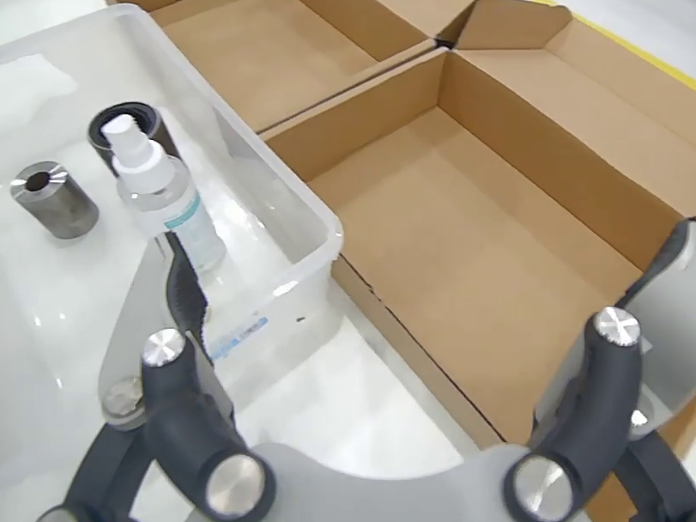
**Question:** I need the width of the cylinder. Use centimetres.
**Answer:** about 3.7 cm

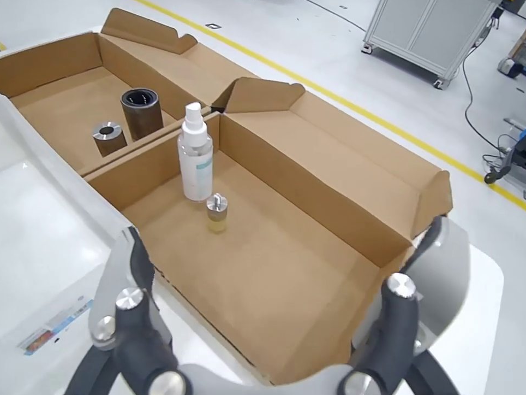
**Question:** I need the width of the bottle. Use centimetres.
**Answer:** about 3.9 cm

